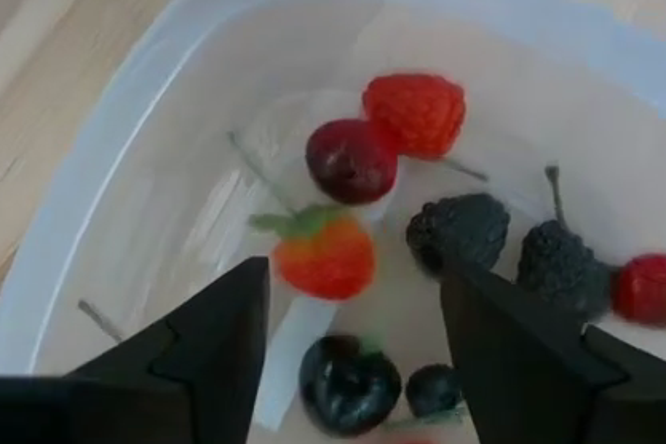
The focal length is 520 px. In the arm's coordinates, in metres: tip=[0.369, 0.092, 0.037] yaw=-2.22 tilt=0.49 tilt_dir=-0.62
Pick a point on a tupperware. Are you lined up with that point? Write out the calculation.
Tupperware: pixel (85, 205)
Spot straight below the gripper: (351, 282)
Error right in the picture ≈ -0.076 m
Error up in the picture ≈ 0.022 m
Picture right, in the arm's axes = (cos(yaw), sin(yaw)) = (cos(-2.22), sin(-2.22)) = (-0.605, -0.797)
Picture up, in the arm's axes = (-sin(yaw), cos(yaw)) = (0.797, -0.605)
Move = error right × picture right + error up × picture up = -0.076 × (-0.605, -0.797) + 0.022 × (0.797, -0.605) = (0.064, 0.047) m
New position = tip + move = (0.369, 0.092) + (0.064, 0.047) = (0.433, 0.139) m
Distance to move = √(0.064² + 0.047²) = 0.079 m
Lined up (within 0.02 m)? 0.079 ≥ 0.02, so no
